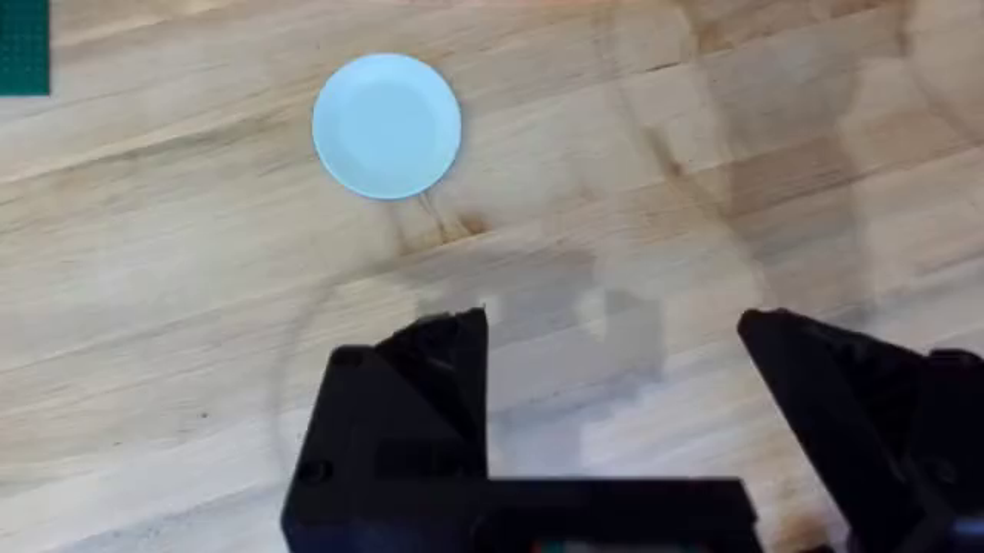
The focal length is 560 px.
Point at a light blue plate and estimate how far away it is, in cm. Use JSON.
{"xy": [388, 112], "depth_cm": 44.0}
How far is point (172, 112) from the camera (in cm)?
43.6
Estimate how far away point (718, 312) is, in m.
0.453
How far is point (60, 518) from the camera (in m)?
0.420
